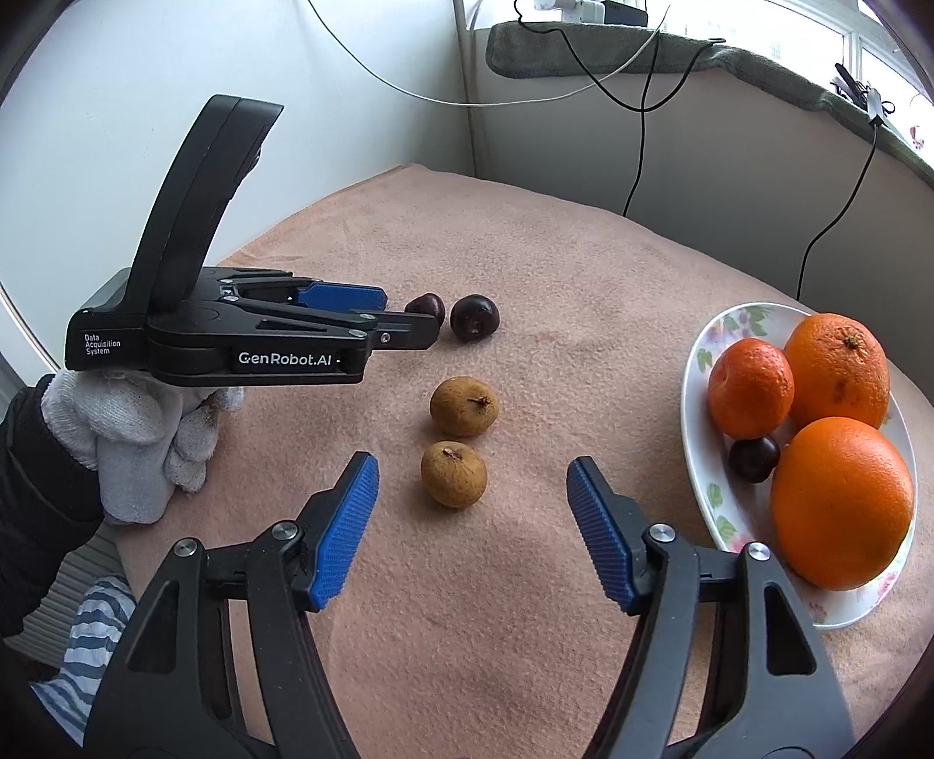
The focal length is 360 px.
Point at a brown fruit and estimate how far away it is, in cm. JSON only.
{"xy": [452, 467], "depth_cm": 13.0}
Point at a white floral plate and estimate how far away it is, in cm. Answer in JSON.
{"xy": [734, 507], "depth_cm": 10.7}
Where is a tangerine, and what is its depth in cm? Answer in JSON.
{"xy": [750, 386], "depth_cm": 10.4}
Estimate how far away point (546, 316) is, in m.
0.21
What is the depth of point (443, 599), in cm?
11.5
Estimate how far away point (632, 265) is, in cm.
23.4
